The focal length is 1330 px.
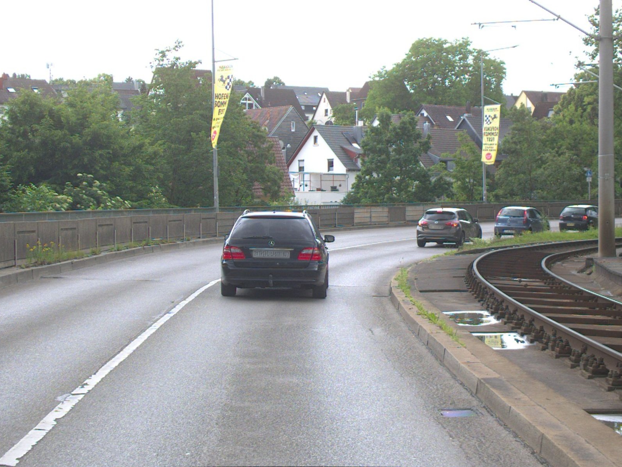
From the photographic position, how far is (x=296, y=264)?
21218mm

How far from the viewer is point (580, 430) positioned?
8491 millimetres

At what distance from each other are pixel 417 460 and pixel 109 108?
4981 cm

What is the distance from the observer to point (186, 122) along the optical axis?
61.3 metres

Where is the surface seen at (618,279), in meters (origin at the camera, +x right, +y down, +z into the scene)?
(6.15, 0.91, 26.75)

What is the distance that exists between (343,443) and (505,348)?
545 cm

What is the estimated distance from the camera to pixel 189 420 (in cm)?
969

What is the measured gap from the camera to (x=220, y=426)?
9386 millimetres

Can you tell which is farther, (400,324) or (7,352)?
(400,324)

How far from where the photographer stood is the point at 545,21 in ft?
106

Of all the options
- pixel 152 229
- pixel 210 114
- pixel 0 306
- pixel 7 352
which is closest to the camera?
pixel 7 352

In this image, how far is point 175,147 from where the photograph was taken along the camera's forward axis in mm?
58519

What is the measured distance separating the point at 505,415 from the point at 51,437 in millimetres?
3344

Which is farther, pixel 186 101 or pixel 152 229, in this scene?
pixel 186 101

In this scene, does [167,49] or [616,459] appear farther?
[167,49]

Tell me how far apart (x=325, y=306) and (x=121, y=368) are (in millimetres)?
8949

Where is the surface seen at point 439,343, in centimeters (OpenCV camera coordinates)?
(141, 120, 1474)

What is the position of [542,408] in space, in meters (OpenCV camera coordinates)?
(1.64, 1.23, 9.48)

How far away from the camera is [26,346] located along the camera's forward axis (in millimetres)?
14363

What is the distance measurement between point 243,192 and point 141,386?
51.3 metres

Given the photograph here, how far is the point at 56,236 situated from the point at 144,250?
26.3ft

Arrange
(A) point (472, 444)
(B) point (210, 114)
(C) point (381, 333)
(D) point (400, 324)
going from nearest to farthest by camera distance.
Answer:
1. (A) point (472, 444)
2. (C) point (381, 333)
3. (D) point (400, 324)
4. (B) point (210, 114)

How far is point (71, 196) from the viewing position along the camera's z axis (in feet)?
171
